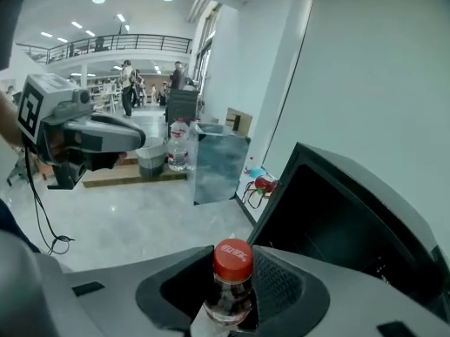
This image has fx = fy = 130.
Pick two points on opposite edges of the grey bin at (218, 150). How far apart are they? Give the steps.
Real size ≈ 90.6 cm
Edge pixels: (218, 124), (218, 200)
Size in pixels = 200 - 124 = 76 px
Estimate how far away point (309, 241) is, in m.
0.55
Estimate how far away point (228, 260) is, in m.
0.09
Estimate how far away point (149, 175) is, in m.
1.50
